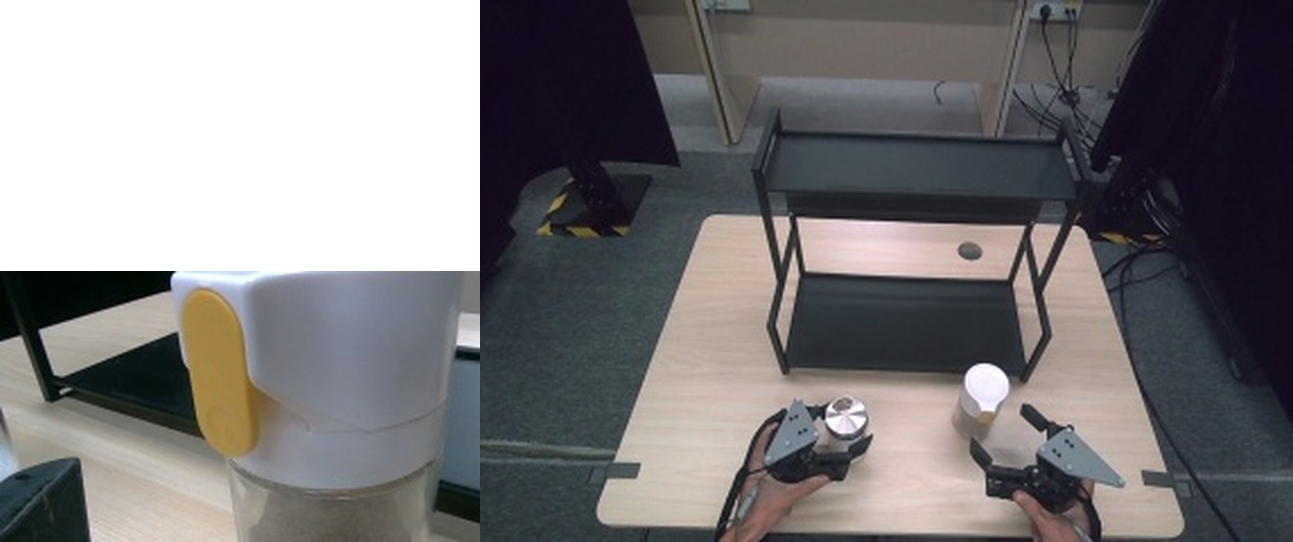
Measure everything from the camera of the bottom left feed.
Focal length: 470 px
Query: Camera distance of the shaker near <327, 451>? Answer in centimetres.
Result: It's about 10.7 centimetres away.
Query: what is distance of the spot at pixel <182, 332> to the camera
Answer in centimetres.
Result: The spot at pixel <182, 332> sits about 9.9 centimetres away.
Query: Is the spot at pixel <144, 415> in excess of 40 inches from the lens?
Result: Nope
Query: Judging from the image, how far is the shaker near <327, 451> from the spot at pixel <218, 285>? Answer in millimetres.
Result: Roughly 45 millimetres.
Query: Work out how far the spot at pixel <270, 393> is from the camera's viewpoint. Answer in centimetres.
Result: 9.7 centimetres from the camera.
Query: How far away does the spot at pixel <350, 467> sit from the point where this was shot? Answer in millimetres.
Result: 109 millimetres.
